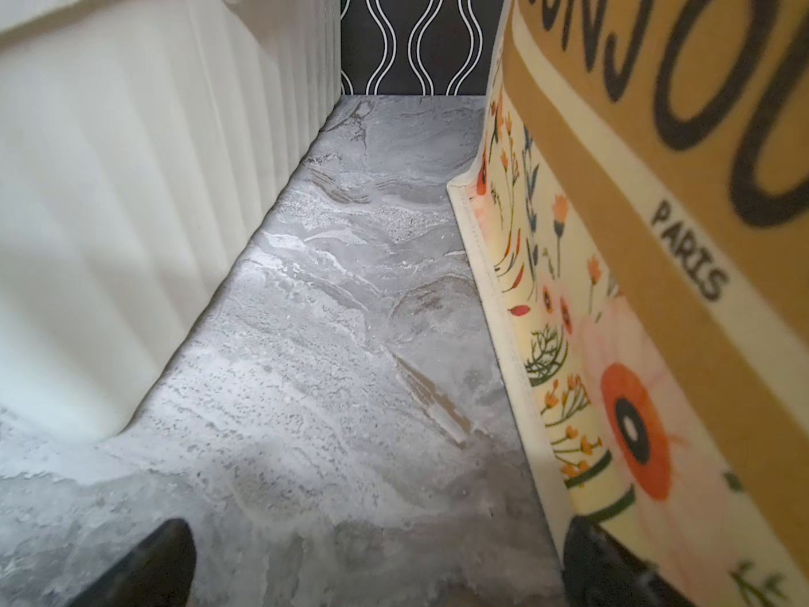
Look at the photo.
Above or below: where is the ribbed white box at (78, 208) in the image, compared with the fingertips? above
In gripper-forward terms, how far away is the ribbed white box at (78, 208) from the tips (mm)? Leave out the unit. 52
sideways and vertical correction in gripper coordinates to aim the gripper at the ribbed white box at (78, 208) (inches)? left: 3.5 / up: 2.6
